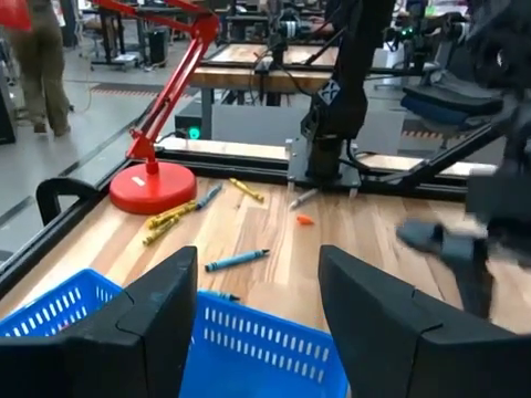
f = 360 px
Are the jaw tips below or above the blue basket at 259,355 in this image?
above

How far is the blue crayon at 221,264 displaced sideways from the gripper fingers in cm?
left: 1.9 centimetres

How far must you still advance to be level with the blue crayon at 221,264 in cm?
about 30.9 centimetres

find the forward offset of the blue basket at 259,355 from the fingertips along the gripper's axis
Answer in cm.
about 16.9 centimetres

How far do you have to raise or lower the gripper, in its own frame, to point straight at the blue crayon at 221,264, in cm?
down: 17.8 centimetres

